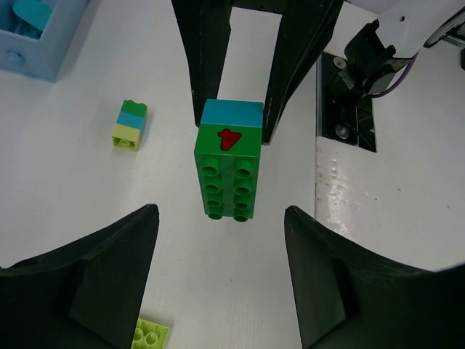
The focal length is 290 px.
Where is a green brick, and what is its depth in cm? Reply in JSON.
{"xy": [228, 172], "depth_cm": 13.9}
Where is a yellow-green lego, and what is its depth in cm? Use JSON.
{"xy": [150, 334], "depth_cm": 30.7}
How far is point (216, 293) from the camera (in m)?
0.36
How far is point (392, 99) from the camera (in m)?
0.59
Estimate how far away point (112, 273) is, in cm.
9.3
